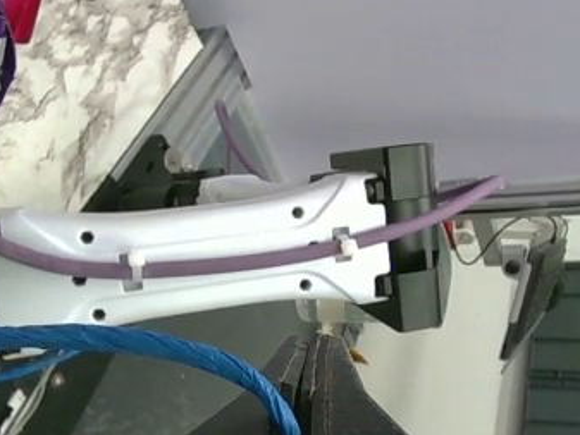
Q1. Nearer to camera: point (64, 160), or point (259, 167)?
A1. point (64, 160)

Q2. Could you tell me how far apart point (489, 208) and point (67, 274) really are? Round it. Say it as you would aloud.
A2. seventy-two centimetres

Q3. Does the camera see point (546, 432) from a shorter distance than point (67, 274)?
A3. no

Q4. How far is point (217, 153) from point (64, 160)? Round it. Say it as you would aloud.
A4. twenty-six centimetres

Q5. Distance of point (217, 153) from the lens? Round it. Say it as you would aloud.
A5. eighty-six centimetres

